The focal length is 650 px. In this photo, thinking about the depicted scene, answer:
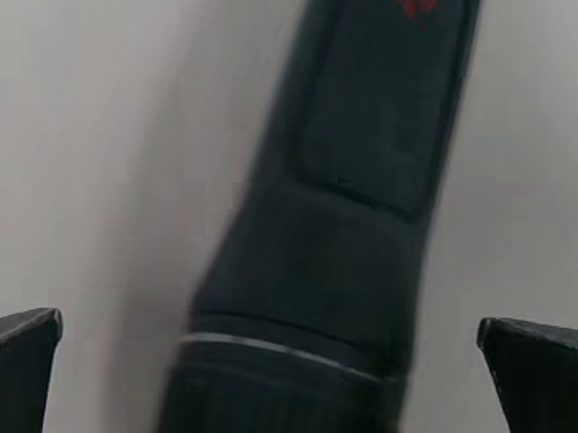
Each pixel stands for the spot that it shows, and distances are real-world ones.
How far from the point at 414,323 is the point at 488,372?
0.86 inches

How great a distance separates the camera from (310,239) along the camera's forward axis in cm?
10.1

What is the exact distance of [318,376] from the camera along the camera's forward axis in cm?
9.3

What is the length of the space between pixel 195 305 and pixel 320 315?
0.020m

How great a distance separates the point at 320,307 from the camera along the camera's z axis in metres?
0.097

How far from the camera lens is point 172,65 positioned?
13.9 centimetres

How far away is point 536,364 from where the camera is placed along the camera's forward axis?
91 millimetres

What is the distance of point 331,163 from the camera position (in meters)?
0.106

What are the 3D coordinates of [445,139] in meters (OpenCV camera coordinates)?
(0.027, -0.013, 0.115)

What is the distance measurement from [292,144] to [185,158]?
0.033 meters

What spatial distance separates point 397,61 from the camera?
0.115 meters

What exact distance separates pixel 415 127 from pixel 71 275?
69 millimetres

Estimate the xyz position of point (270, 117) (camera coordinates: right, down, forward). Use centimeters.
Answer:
(-0.3, -1.7, 11.1)

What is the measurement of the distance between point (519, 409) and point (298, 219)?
0.142 ft

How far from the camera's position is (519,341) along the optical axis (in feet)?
0.316

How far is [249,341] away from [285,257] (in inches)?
0.56

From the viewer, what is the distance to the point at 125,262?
0.400ft

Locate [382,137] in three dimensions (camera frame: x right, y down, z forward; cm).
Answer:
(1.5, -1.3, 11.0)
